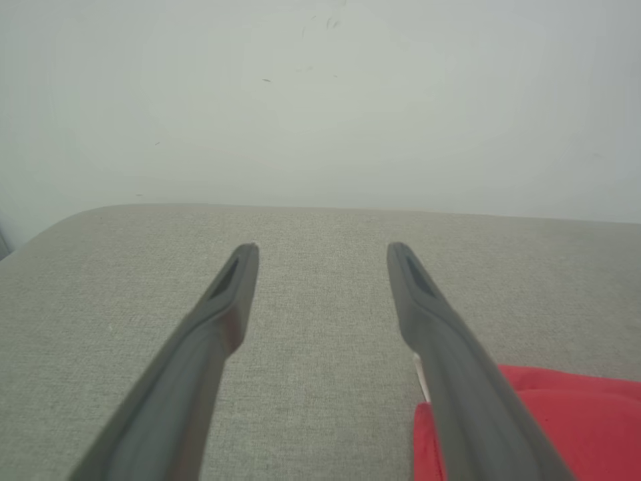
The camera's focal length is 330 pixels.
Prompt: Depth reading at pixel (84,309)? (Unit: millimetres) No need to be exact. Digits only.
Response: 301

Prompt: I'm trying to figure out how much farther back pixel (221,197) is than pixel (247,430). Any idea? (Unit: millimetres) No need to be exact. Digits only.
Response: 463

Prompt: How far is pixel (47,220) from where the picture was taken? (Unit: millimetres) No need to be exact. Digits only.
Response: 710

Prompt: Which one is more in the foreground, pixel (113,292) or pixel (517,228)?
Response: pixel (113,292)

